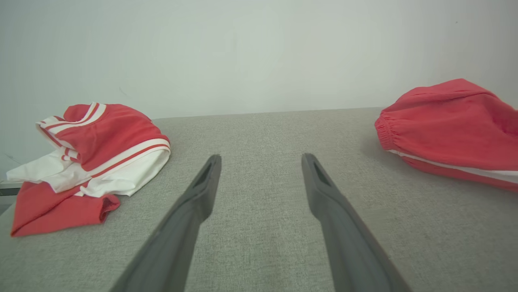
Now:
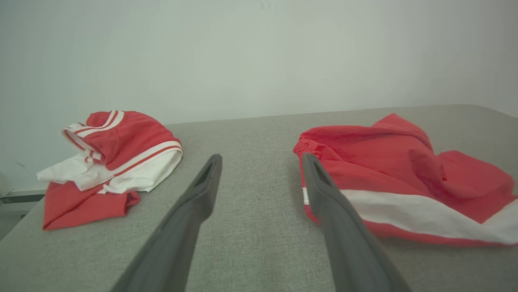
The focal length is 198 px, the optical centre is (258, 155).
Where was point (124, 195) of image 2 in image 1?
[100, 200]
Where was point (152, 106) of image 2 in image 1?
[145, 98]
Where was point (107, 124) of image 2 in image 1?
[85, 118]
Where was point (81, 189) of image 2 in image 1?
[55, 190]
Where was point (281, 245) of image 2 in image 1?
[275, 265]
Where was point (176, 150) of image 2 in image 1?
[163, 149]
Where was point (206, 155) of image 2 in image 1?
[197, 155]
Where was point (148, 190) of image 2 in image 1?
[129, 193]
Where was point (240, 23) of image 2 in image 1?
[239, 11]
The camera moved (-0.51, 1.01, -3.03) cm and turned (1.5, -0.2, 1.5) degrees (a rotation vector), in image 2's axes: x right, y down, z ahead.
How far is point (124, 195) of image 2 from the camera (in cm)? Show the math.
In image 1: (100, 200)
Lens distortion: small
With the camera's turn undone = (100, 200) rotated by (-1.5, 0.2, -1.5) degrees = (101, 209)
Disparity in x = 101 − 124 = -23 px
Pixels from centre = 101 − 258 = -157 px
Depth = (focal length × move right − pixels from centre × move ahead) / disparity = (198 × (-0.51) − (-157) × (-3.03)) / (-23) = (-100.98 − 475.71) / (-23) = -576.69 / (-23) = 25.1 cm
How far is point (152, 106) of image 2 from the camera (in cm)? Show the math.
In image 1: (145, 98)
Lens distortion: small
With the camera's turn undone = (145, 98) rotated by (-1.5, 0.2, -1.5) degrees = (145, 107)
Disparity in x = 145 − 152 = -7 px, too small to triangulate
Depth ≈ 61.3 cm
